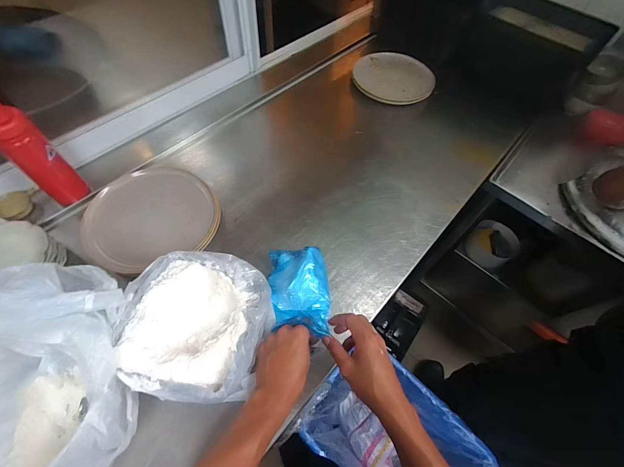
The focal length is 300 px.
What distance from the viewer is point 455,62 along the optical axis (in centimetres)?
100.8

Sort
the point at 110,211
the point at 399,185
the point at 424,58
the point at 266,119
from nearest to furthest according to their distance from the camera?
the point at 110,211
the point at 399,185
the point at 266,119
the point at 424,58

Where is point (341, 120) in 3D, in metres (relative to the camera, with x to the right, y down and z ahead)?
(0.088, -0.343, 0.905)

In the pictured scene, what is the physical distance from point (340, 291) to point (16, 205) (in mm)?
704

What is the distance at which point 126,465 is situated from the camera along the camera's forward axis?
1.478 ft

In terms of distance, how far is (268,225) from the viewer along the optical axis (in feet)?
2.27

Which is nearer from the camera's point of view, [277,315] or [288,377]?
[288,377]

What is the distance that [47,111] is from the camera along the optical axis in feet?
2.46

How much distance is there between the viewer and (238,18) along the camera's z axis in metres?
0.80

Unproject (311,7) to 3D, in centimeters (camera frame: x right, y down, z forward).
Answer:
(-0.4, -129.0, 170.4)

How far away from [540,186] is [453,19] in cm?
59.8

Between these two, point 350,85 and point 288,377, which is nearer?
point 288,377

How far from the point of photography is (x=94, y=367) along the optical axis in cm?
39.3

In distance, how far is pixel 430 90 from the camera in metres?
0.94

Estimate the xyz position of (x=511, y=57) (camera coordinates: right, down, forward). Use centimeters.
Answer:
(61.5, -54.3, 92.2)

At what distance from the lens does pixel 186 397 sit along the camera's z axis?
0.40 metres

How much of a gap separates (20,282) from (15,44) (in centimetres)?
94.5

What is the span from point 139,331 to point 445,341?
1287mm

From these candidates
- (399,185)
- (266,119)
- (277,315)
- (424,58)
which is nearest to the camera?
(277,315)

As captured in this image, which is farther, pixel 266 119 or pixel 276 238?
pixel 266 119

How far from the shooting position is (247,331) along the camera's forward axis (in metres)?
0.45

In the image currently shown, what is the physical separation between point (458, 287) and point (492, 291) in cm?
13.5

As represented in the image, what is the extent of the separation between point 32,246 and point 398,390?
0.67 m
